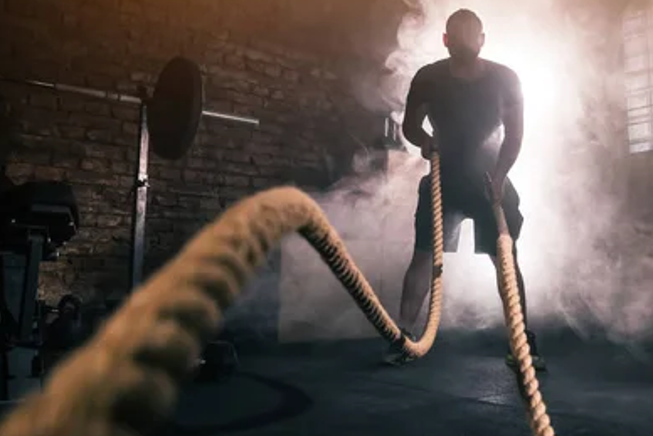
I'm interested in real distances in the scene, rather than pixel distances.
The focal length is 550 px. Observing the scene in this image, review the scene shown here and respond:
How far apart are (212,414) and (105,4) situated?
395cm

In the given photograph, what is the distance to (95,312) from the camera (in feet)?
13.8

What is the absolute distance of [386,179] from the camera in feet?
20.0

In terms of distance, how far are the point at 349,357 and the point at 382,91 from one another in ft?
11.8

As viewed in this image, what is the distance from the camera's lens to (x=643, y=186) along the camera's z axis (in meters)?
6.42

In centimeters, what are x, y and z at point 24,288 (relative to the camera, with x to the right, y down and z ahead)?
(-132, 30, 262)

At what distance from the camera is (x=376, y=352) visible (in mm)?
4218

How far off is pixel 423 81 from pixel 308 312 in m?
2.49

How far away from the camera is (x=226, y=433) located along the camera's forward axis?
213 centimetres

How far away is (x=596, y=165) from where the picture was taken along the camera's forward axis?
22.5 feet

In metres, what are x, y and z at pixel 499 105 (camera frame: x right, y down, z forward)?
(1.07, -0.70, 3.24)

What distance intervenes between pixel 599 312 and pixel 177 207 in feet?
14.0

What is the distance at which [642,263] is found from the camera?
586 cm

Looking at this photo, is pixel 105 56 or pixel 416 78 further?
pixel 105 56

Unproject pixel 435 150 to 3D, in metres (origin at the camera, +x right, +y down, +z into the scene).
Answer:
(0.51, -0.32, 2.50)

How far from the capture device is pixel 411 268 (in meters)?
3.34

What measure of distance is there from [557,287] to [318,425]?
4.42 meters

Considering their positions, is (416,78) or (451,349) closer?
(416,78)

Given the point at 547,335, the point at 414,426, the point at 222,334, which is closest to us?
the point at 414,426

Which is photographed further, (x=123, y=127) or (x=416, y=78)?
(x=123, y=127)

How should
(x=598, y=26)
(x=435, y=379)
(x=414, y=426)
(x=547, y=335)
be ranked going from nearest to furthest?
1. (x=414, y=426)
2. (x=435, y=379)
3. (x=547, y=335)
4. (x=598, y=26)

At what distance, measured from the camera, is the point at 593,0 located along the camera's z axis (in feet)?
23.5

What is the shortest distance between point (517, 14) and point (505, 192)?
4.48 meters
